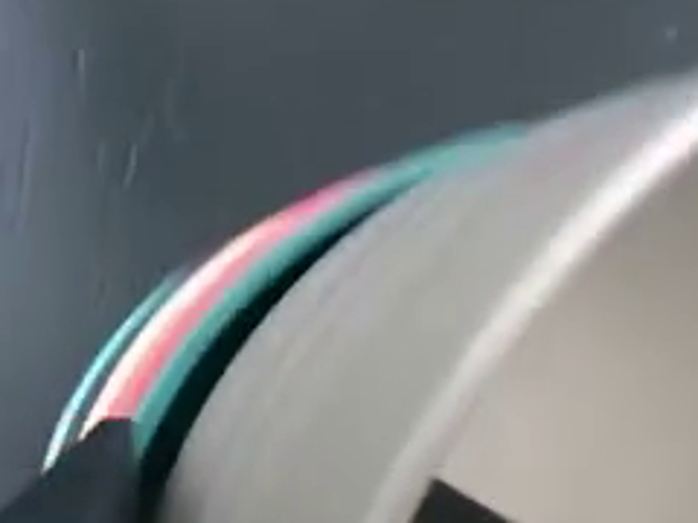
Find the distance between the spot at (327, 18) and the spot at (164, 27). [cm]
My estimate is 6.1 centimetres.

How far is the spot at (164, 27) from where the picture was taken? [cm]
33.9 centimetres.

What's the spatial distance between the spot at (347, 123) and the spot at (667, 15)? [cm]
Estimated: 14.0 centimetres.

Along the viewing direction, how far away is the spot at (141, 204)? [cm]
32.3 centimetres or so.

How far does the camera sit from the spot at (327, 18)? [cm]
Somewhere near 35.9 centimetres.

distance camera the spot at (667, 15)
[cm]
The spot at (667, 15) sits about 40.5 centimetres away.

please estimate depth for the spot at (7, 379)
[cm]
Close to 29.7 centimetres.

Would the spot at (556, 18) be more than 80 centimetres from the camera in this shot?
no

